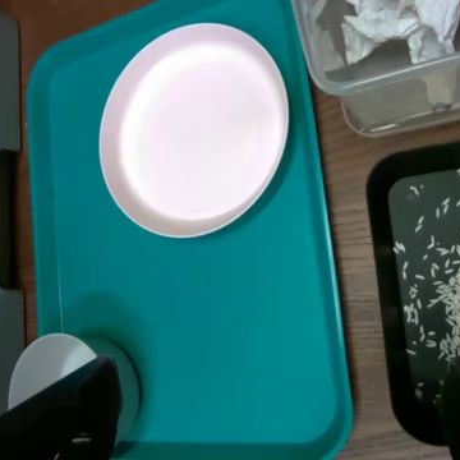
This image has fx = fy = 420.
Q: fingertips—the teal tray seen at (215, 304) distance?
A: Approx. 10.5 inches.
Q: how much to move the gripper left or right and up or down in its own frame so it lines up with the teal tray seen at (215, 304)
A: Left: 2.2 inches, down: 5.3 inches.
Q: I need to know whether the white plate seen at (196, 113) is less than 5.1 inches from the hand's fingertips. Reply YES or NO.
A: NO.
